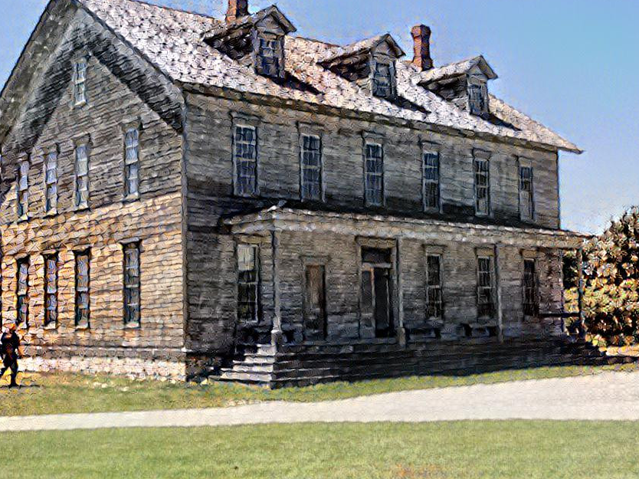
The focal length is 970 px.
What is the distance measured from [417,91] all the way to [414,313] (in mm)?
7392

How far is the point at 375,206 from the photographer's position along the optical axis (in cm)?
2659

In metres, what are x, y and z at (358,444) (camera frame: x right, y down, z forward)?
(0.48, 2.52, 11.91)

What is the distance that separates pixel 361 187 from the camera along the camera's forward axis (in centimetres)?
2644

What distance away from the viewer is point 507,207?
99.2ft

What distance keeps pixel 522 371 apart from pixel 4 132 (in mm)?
17116

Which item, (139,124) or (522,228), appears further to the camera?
(522,228)

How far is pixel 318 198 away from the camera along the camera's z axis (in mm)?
25448

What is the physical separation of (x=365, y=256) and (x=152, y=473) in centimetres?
1659

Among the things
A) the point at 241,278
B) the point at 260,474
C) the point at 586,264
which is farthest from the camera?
the point at 586,264

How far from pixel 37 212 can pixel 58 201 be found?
4.24 feet

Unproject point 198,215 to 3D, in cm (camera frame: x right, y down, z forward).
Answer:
(-287, -57, 2302)

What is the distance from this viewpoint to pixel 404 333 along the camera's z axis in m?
24.8

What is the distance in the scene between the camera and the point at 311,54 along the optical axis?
28.7m

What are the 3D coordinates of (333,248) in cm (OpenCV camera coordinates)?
(37, 24, 2497)

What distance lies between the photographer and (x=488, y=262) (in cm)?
2918

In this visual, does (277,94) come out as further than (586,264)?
No

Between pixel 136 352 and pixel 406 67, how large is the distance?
45.9 ft

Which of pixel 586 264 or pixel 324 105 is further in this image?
pixel 586 264

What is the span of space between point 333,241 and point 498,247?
5.31 metres

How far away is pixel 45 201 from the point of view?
91.0 ft

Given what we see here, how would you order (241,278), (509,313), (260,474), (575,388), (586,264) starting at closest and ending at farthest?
(260,474) < (575,388) < (241,278) < (509,313) < (586,264)

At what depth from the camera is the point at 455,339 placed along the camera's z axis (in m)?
26.6
